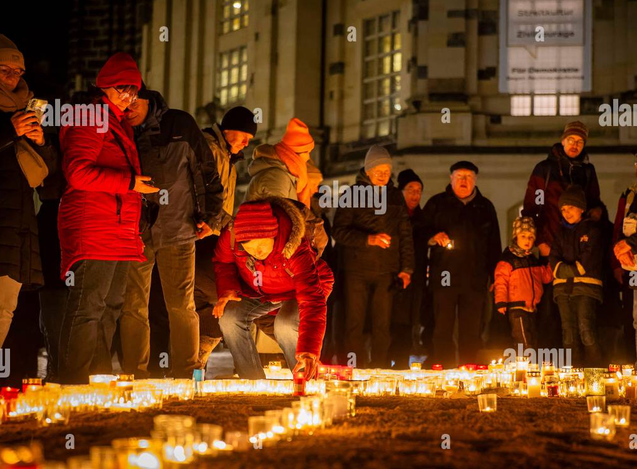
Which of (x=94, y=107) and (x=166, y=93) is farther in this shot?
(x=166, y=93)

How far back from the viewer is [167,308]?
8329mm

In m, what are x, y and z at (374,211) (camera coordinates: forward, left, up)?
(11.14, -0.54, 0.22)

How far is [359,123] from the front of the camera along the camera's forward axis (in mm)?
25765

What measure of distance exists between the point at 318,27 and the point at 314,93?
1.58 meters

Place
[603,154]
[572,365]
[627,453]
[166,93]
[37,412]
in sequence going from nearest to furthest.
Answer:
[627,453] → [37,412] → [572,365] → [603,154] → [166,93]

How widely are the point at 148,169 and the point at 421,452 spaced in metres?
4.31

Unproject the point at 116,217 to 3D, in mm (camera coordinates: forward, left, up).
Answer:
(7432, 1299, 107)

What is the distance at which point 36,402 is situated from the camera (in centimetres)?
591

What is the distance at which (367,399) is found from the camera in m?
7.11

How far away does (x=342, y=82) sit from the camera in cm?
2643

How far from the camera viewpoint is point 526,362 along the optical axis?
885cm

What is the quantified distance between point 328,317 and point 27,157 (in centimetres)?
541

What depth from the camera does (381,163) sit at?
10.9 m

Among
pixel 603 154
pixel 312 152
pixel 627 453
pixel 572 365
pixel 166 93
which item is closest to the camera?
pixel 627 453

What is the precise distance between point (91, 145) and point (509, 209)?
49.4ft

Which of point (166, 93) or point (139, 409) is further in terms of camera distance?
point (166, 93)

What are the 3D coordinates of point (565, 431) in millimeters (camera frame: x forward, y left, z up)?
(5532, -1192, -949)

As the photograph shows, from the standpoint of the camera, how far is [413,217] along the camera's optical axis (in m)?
12.2

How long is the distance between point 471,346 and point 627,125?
11368 mm

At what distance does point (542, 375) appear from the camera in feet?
25.6

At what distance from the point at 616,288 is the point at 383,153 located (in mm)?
2645
